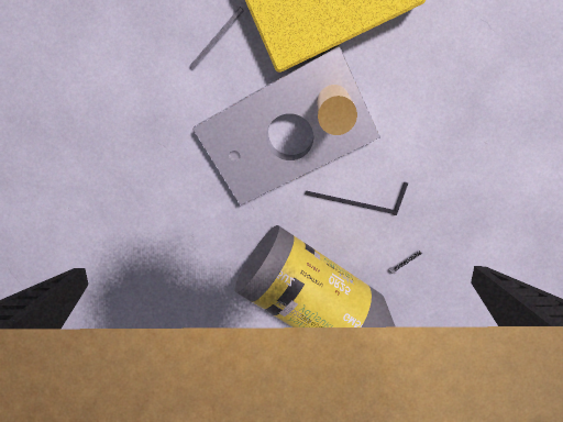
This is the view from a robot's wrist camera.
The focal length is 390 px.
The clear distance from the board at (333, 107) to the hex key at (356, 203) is 2 cm.
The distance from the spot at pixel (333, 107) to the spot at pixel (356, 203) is 12 cm.
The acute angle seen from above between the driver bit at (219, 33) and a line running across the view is 44 deg.
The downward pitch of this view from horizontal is 65 deg.
